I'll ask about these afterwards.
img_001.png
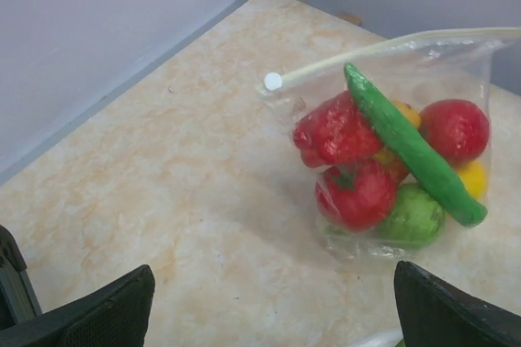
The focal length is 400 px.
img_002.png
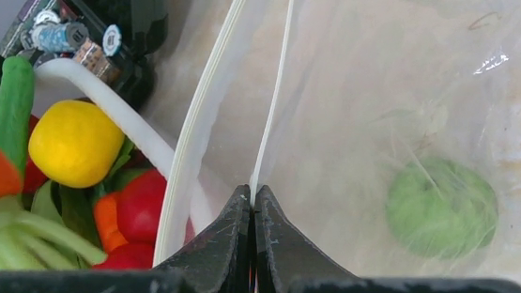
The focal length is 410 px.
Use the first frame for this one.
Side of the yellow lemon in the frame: right.
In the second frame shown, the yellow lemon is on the left.
